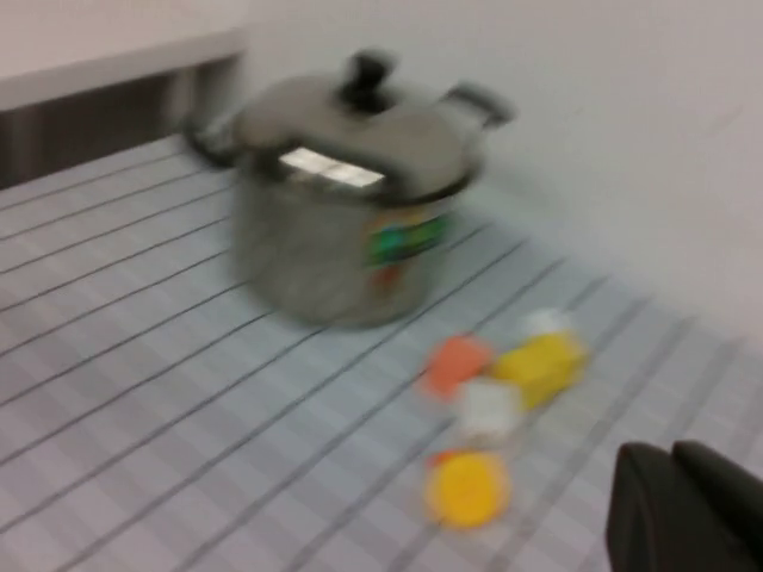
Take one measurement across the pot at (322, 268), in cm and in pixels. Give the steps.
Real size ≈ 21.9 cm
Opposite edges: (330, 76), (418, 306)
Size in pixels = √((418 − 330)² + (306 − 76)²) = 246 px
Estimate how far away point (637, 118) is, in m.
0.704
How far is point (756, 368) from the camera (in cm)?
69.6
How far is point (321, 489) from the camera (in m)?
0.480
